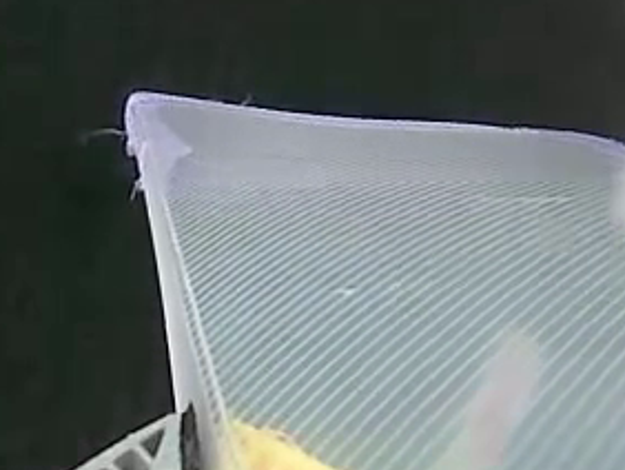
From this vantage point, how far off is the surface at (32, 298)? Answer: The surface at (32, 298) appears at a camera distance of 286 mm.
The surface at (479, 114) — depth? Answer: In camera coordinates, the surface at (479, 114) has a depth of 317 mm.
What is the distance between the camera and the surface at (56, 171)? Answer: The distance from the camera to the surface at (56, 171) comes out to 287 mm.
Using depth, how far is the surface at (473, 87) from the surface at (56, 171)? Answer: A string stretched from the surface at (473, 87) to the surface at (56, 171) would measure 130 mm.
